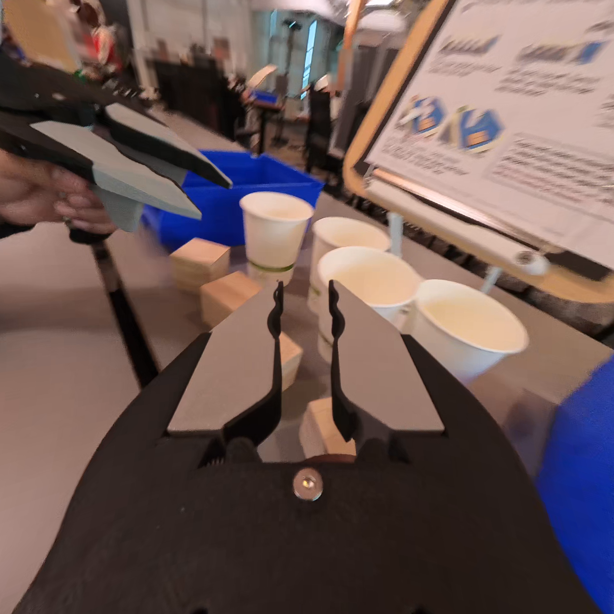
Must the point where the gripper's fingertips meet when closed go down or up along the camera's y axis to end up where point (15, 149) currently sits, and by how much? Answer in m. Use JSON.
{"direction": "up", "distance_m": 0.078}

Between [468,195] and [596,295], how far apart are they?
0.135 m

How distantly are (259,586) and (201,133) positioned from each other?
1.434 metres

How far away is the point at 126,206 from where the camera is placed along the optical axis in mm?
188

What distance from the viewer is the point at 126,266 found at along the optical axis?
1.159 ft

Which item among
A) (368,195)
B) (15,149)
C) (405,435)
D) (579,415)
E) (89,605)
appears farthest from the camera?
(368,195)

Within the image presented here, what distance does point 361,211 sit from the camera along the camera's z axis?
312.0 centimetres

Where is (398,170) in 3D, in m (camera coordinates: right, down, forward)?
(0.111, -0.166, 0.313)

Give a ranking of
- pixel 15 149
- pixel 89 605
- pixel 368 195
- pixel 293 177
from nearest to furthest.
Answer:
pixel 89 605, pixel 15 149, pixel 368 195, pixel 293 177

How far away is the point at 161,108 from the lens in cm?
223.2

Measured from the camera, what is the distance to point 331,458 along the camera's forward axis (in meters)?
0.168

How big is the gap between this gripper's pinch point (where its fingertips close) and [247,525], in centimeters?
12.1

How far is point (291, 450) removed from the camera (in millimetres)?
210

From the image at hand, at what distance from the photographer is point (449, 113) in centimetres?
27.9

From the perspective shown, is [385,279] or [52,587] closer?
[52,587]

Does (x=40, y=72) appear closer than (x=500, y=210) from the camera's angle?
Yes

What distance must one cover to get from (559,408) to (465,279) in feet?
0.929

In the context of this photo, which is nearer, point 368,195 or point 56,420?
point 56,420

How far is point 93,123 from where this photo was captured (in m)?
0.199

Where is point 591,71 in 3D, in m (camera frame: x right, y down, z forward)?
(0.231, -0.191, 0.209)

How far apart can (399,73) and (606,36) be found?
7.31 inches

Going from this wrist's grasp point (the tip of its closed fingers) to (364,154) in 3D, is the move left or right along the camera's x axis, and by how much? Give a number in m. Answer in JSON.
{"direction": "right", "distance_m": 0.077}

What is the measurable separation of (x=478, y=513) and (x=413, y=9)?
24.883ft

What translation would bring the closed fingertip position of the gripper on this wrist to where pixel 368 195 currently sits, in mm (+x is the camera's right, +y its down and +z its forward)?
(81, -132, 185)

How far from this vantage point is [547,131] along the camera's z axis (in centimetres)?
22.6

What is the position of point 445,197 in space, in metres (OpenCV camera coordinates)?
(0.148, -0.117, 0.276)

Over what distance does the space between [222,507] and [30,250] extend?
0.473 meters
